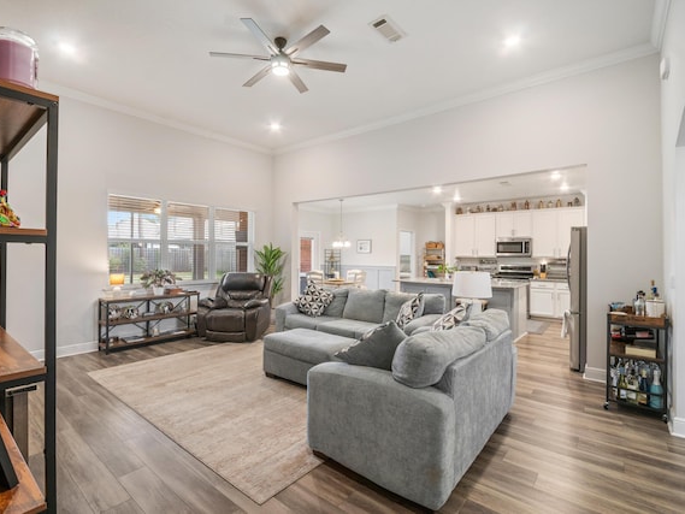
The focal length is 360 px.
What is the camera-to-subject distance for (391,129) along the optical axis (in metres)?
5.35

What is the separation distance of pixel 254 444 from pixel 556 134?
421 centimetres

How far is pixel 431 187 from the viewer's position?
5040 mm

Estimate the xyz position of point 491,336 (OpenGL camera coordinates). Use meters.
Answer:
(1.04, -0.55, -2.51)

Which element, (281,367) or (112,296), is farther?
(112,296)

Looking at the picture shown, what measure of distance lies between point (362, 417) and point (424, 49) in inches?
133

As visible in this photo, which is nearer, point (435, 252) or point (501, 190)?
point (501, 190)

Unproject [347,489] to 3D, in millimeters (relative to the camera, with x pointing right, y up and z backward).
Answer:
(29, -1323, -2064)

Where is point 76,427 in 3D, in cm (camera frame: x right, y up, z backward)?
(-199, -128, -275)

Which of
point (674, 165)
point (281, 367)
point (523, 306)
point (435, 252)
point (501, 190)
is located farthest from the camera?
point (435, 252)

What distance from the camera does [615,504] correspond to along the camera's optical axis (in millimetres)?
1925

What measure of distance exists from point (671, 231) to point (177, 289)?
581 centimetres

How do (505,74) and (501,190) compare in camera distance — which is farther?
(501,190)

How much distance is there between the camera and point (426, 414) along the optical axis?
1807mm

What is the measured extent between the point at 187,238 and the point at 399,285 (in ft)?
15.9

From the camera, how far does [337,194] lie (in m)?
5.98

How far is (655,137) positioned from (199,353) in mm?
5568

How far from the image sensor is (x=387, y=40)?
3387 millimetres

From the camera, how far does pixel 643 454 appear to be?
241 centimetres

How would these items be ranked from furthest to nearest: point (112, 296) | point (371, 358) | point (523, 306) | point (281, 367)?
point (523, 306) → point (112, 296) → point (281, 367) → point (371, 358)

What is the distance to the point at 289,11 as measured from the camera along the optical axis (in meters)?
3.04

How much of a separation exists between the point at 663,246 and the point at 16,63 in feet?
14.9

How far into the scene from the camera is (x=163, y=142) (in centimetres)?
553
